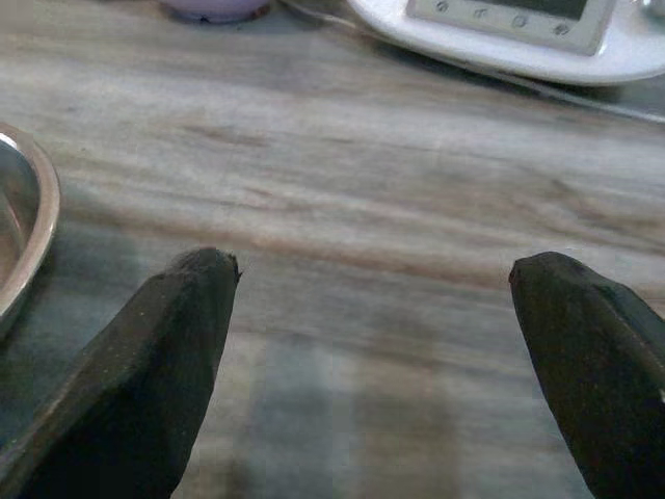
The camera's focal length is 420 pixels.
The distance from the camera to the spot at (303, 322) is 12 cm.
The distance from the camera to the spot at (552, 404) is 8 cm.
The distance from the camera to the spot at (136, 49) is 23 cm.
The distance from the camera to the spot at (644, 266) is 16 cm.
